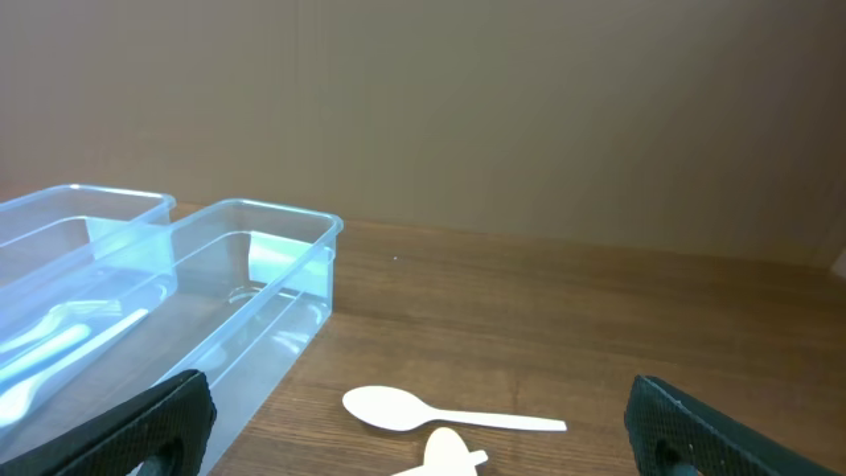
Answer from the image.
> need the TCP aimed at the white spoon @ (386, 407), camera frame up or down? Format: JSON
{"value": "down"}
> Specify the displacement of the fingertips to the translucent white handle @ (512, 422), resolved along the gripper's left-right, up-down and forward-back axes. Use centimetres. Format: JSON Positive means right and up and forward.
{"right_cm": 6.9, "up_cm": -19.0, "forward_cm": 16.3}
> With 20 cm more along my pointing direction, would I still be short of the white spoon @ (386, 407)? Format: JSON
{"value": false}
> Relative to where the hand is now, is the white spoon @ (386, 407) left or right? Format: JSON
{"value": "left"}
